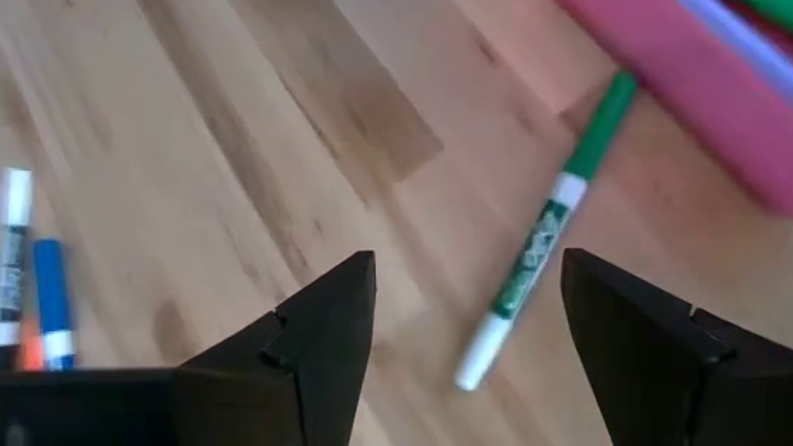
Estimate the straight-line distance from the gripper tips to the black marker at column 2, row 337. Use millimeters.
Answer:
253 millimeters.
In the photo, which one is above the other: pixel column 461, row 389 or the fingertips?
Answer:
The fingertips.
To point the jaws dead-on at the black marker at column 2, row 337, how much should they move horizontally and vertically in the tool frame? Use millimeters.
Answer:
219 millimeters to the left; 91 millimeters down.
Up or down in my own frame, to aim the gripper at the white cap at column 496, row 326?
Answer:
Down.
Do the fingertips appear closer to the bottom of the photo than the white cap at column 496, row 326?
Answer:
No.
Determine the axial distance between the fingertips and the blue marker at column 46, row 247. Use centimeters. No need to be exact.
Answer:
11 centimeters.
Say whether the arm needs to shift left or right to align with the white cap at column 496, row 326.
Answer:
Right.
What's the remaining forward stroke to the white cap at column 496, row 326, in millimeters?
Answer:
49 millimeters.
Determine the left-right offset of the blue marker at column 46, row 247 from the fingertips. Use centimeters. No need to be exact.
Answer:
20 centimeters to the left.
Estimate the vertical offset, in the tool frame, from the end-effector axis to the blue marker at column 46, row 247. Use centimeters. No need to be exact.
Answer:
5 centimeters down.
